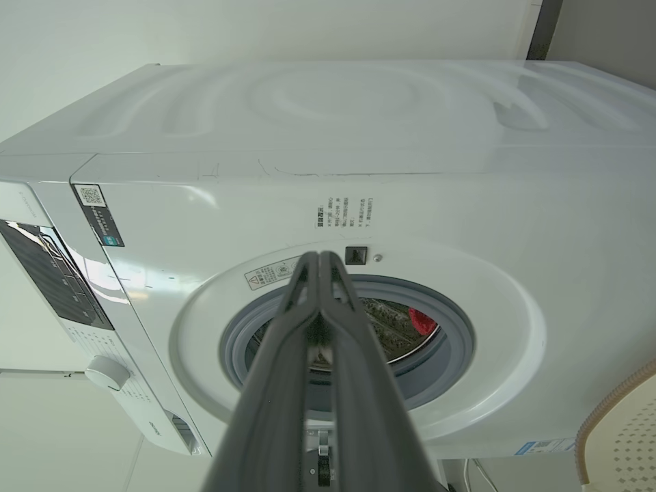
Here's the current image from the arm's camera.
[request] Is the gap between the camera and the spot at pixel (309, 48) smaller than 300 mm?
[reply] no
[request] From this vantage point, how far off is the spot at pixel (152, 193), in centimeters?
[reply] 26.9 cm
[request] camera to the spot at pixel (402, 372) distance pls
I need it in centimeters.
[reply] 59.2 cm
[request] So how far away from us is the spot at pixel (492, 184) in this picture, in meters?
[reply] 0.277 m
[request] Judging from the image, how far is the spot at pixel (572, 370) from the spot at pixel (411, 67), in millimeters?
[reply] 567 mm
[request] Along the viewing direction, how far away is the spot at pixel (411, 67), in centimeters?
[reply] 63.5 cm
